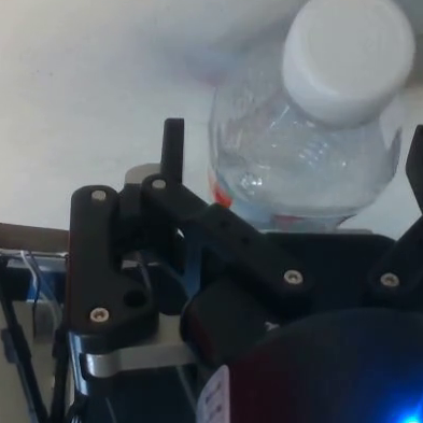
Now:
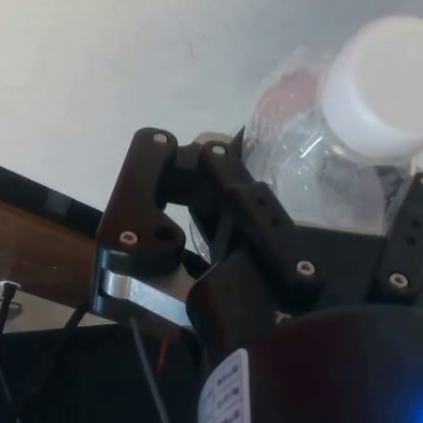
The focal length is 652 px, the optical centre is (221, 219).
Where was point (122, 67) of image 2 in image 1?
[63, 175]
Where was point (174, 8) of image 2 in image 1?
[84, 146]
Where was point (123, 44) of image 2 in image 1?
[53, 165]
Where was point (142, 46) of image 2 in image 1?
[72, 164]
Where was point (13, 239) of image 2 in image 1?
[52, 234]
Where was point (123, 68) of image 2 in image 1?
[64, 175]
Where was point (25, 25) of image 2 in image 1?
out of view
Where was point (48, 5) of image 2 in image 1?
out of view
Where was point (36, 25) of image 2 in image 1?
out of view
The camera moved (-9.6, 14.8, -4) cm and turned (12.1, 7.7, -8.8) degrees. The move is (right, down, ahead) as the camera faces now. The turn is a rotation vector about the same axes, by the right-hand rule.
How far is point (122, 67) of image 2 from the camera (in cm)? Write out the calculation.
Match in image 1: (63, 175)
Lens distortion: small
With the camera's turn undone = (63, 175) rotated by (-12.1, -7.7, 8.8) degrees = (-36, 282)
Shift in y = 282 − 67 = 215 px
Pixels from centre = 282 − 219 = 63 px
Depth = (focal length × move down − pixels from centre × move ahead) / shift = (652 × 14.8 − 63 × (-4)) / 215 = (9649.6 − (-252)) / 215 = 9901.6 / 215 = 46.1 cm
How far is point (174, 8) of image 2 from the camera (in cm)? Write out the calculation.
Match in image 1: (84, 146)
Lens distortion: small
With the camera's turn undone = (84, 146) rotated by (-12.1, -7.7, 8.8) degrees = (-7, 256)
Shift in y = 256 − 8 = 248 px
Pixels from centre = 256 − 219 = 37 px
Depth = (focal length × move down − pixels from centre × move ahead) / shift = (652 × 14.8 − 37 × (-4)) / 248 = (9649.6 − (-148)) / 248 = 9797.6 / 248 = 39.5 cm
